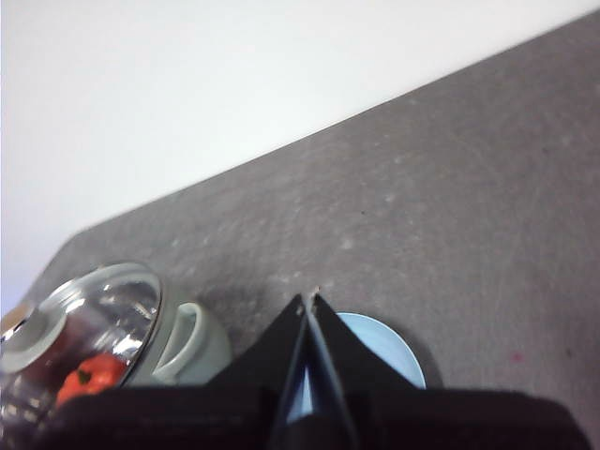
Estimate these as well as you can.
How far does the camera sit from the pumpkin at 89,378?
Relative to the camera, the pumpkin at 89,378 sits at a depth of 16.5 in.
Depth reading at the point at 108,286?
From the look of it, the point at 108,286 is 19.5 in from the camera.
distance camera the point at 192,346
The z-distance from the camera to the point at 192,346 is 14.0 in.
